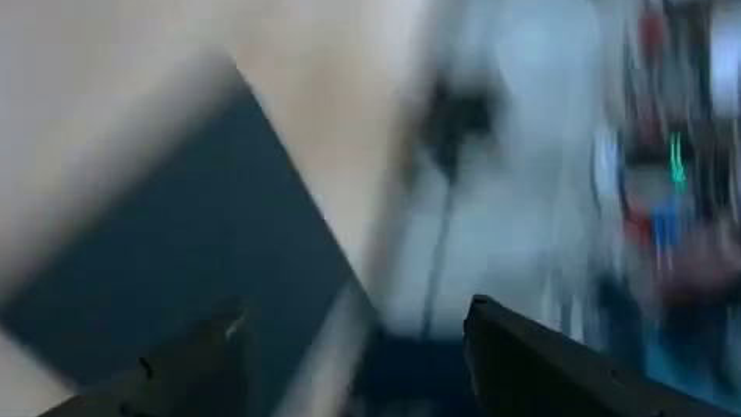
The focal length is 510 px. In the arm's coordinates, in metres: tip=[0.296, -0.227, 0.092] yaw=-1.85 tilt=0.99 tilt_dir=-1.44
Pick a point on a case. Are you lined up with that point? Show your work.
Case: at (179, 264)
Going straight down, the gripper lands at: (144, 293)
Error right in the image ~ 0.013 m
Error up in the image ~ 0.009 m
Image right, in the arm's axes = (cos(yaw), sin(yaw)) = (cos(-1.85), sin(-1.85)) = (-0.276, -0.961)
Image up, in the arm's axes = (-sin(yaw), cos(yaw)) = (0.961, -0.276)
Move = error right * image right + error up * image up = 0.013 * (-0.276, -0.961) + 0.009 * (0.961, -0.276) = (0.005, -0.015) m
Target = tip + move = (0.296, -0.227) + (0.005, -0.015) = (0.301, -0.242) m
Distance to move = sqrt(0.005**2 + (-0.015)**2) = 0.016 m
Lined up (within 0.02 m)? 0.016 < 0.02, so yes
